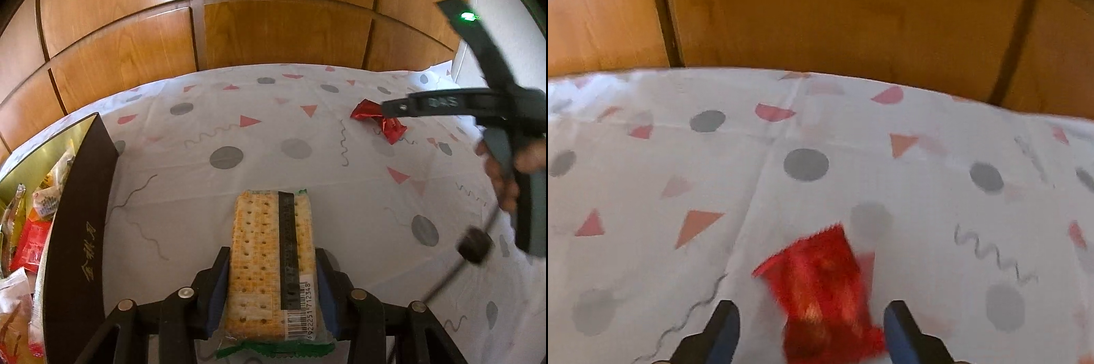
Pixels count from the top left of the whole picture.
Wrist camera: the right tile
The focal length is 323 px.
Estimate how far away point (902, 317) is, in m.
0.102
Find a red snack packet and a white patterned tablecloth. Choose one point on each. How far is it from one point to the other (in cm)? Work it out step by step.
Red snack packet: pixel (823, 305), depth ≈ 14.5 cm
White patterned tablecloth: pixel (922, 190), depth ≈ 21.4 cm
Difference across the image ≈ 9.3 cm
Depth difference = 21.4 - 14.5 = 6.9 cm
Distance = √(difference across the image² + depth difference²) = √(9.3² + 6.9²) = 11.6 cm
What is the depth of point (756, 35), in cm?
30.5
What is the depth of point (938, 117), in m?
0.266
